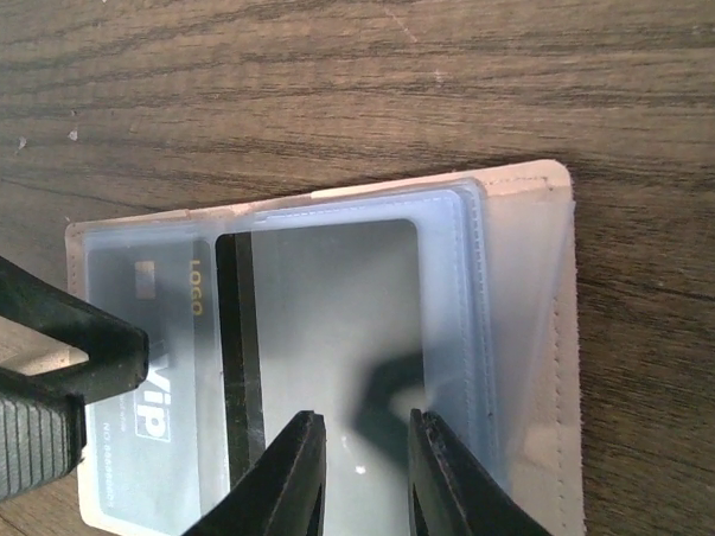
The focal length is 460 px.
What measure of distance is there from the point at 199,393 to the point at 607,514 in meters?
0.101

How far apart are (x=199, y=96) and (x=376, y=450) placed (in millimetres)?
111

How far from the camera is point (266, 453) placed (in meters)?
0.074

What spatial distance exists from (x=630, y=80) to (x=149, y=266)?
128mm

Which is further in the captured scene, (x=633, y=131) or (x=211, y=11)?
(x=211, y=11)

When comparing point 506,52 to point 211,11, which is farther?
point 211,11

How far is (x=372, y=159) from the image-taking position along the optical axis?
4.43 inches

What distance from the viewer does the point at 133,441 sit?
0.140 metres

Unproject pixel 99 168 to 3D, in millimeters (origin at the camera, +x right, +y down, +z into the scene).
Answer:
(-90, -34, 160)

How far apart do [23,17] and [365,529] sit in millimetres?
219

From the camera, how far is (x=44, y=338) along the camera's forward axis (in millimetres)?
176

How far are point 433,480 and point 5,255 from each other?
19.9cm

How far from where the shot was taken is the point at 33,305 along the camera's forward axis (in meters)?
0.119

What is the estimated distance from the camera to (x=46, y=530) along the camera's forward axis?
17.7 centimetres

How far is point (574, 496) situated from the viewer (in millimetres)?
88

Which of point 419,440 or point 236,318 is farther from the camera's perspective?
point 236,318

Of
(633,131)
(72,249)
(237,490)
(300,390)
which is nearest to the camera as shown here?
(237,490)

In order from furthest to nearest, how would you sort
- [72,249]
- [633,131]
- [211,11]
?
[72,249] > [211,11] > [633,131]

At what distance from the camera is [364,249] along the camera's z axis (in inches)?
3.97

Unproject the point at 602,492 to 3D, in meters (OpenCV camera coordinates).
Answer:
(0.049, 0.045, 0.090)

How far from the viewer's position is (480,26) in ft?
0.330

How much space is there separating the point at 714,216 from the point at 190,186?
5.10 inches

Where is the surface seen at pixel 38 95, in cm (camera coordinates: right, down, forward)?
(-12.2, -6.6, 17.6)
